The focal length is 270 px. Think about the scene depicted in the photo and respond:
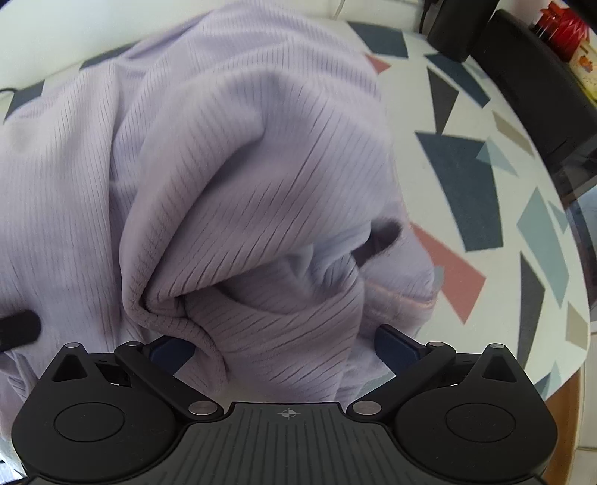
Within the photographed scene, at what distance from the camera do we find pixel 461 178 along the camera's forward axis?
262 mm

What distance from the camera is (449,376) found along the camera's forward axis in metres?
0.077

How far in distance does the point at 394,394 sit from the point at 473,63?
0.629 meters

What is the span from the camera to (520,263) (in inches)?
9.34

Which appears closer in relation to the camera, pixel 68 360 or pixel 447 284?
pixel 68 360

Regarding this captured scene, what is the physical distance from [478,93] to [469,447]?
20.38 inches

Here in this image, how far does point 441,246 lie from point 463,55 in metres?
0.423

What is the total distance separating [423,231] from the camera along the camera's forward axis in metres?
0.239

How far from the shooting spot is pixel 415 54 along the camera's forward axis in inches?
13.18

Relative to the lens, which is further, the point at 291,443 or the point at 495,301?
the point at 495,301

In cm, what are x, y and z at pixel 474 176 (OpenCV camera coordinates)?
(22.2, -10.0, 26.5)

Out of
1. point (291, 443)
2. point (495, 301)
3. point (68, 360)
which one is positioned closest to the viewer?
point (291, 443)

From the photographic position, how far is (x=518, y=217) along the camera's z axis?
0.255 m

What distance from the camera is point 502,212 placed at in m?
0.254

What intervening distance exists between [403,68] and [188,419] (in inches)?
18.20

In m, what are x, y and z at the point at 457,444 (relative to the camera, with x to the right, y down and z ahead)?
(0.035, 0.037, 0.040)

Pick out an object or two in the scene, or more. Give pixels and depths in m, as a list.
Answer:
- patterned table (485, 194): 0.259 m

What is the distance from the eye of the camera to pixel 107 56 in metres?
0.290
